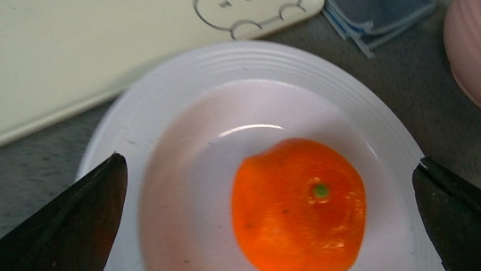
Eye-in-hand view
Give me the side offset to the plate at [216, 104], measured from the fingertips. 2.0 cm to the left, roughly.
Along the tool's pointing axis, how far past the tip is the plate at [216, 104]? 11.0 cm or so.
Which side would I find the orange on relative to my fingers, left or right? Right for the orange.
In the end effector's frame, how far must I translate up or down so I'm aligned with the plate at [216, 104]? Move 4.8 cm down.
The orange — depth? 17.1 cm, roughly.
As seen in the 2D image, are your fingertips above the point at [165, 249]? Yes.
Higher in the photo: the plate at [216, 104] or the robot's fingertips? In the photo, the plate at [216, 104] appears higher than the robot's fingertips.
